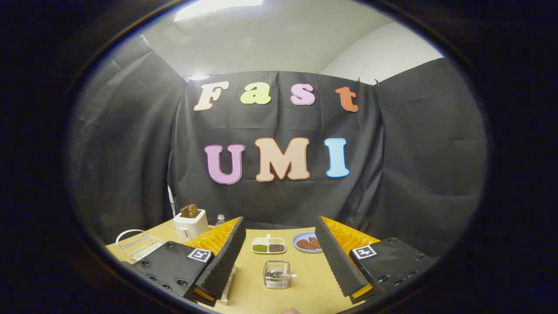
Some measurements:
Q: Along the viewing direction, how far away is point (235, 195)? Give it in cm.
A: Approximately 93.7 cm.
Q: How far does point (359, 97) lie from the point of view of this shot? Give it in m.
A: 1.069 m from the camera.
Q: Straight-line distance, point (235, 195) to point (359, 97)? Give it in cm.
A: I get 144.2 cm.
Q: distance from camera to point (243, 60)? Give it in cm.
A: About 195.4 cm.
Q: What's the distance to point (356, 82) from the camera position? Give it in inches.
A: Around 43.2 in.
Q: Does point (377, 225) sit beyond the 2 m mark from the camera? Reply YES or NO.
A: NO.
